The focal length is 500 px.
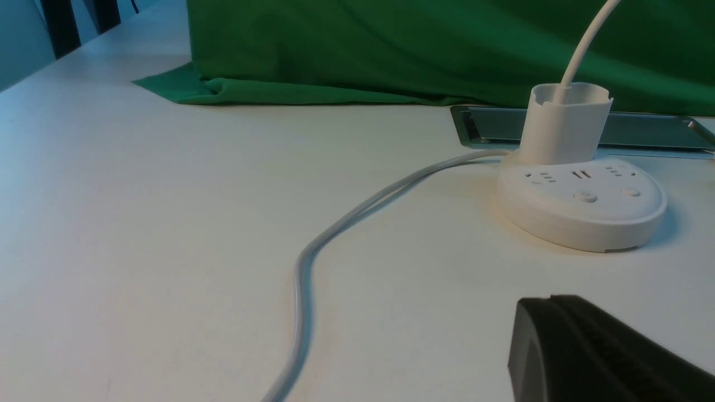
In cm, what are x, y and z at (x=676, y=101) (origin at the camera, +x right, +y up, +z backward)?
(38.8, 12.9, -62.1)

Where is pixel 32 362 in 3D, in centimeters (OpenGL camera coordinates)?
(-18.6, -8.9, -28.8)

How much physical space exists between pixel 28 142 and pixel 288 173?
0.270 metres

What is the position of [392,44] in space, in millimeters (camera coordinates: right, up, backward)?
(41, 204, -631)

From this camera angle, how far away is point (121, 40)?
810 millimetres

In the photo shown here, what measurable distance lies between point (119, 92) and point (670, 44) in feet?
2.191

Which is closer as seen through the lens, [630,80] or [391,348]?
[391,348]

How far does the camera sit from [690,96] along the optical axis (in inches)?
24.33

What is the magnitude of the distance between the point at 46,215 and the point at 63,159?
0.099 m

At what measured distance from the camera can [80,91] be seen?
62.6cm

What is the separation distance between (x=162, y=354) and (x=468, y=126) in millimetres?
418

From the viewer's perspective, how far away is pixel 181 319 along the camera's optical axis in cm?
31.9

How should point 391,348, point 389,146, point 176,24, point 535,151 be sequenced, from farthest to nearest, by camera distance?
point 176,24
point 389,146
point 535,151
point 391,348

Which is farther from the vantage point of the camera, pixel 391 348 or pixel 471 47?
pixel 471 47

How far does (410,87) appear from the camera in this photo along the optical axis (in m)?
0.656

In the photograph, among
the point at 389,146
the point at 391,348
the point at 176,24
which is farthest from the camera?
the point at 176,24

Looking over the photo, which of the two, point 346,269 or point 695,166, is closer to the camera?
point 346,269

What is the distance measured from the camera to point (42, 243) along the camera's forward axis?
14.87 inches

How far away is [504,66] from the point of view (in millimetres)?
630

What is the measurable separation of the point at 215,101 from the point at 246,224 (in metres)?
0.266

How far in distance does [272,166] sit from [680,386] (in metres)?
0.432

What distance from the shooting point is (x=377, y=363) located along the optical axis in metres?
0.295

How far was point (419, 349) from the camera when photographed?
30.6cm
